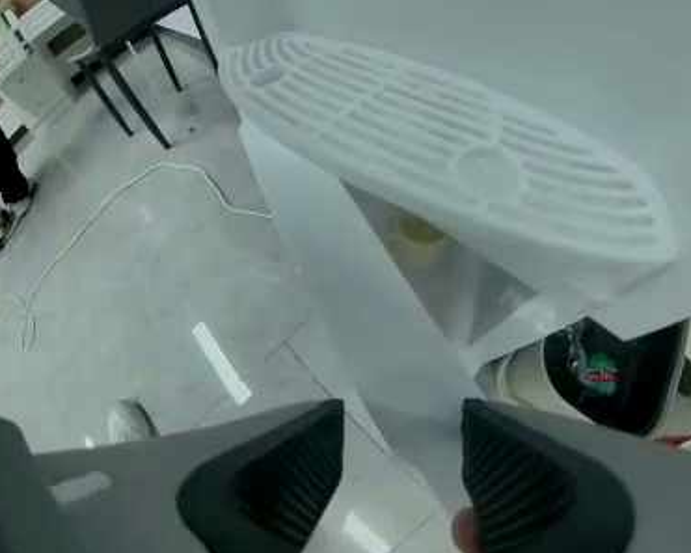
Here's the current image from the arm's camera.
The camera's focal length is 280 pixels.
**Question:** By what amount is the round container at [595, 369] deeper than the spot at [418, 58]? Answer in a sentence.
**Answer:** Compared with the spot at [418, 58], the round container at [595, 369] is farther from the lens by 17.1 centimeters.

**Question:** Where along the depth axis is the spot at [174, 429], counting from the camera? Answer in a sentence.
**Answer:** The scene depth at the spot at [174, 429] is 51.2 centimeters.

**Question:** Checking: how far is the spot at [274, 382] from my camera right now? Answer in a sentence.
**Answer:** The spot at [274, 382] sits 51.8 centimeters from the camera.

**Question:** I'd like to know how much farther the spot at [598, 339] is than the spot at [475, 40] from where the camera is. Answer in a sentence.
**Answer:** The depth of the spot at [598, 339] exceeds that of the spot at [475, 40] by 19.8 centimeters.

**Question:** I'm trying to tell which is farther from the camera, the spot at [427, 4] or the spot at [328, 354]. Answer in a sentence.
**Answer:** Of the spot at [427, 4] and the spot at [328, 354], the one with the larger depth is the spot at [328, 354].

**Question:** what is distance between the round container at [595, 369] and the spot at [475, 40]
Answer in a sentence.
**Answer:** Going straight from the round container at [595, 369] to the spot at [475, 40] covers 40.6 centimeters.

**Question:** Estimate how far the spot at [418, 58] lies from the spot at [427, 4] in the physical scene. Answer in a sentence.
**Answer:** In the real scene, the spot at [427, 4] and the spot at [418, 58] are separated by 2.5 centimeters, point to point.

